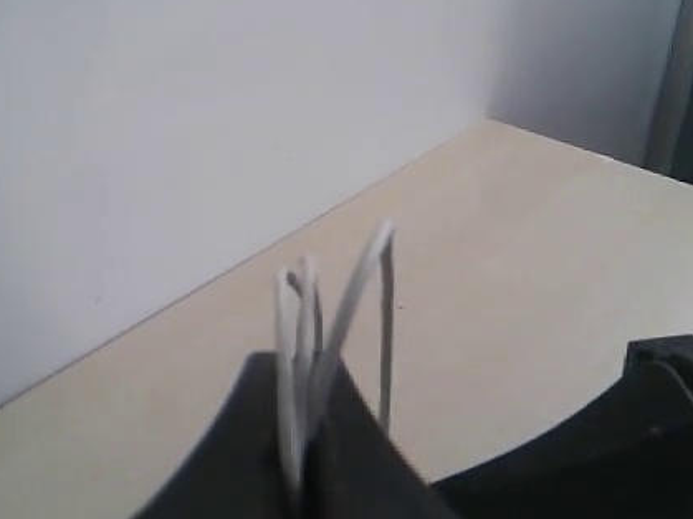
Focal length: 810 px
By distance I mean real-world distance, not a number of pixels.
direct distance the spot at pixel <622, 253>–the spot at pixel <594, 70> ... 49.3 centimeters
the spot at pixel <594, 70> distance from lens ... 116.3 centimeters
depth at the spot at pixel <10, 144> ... 51.2 centimeters
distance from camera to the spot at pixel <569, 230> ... 78.9 centimeters
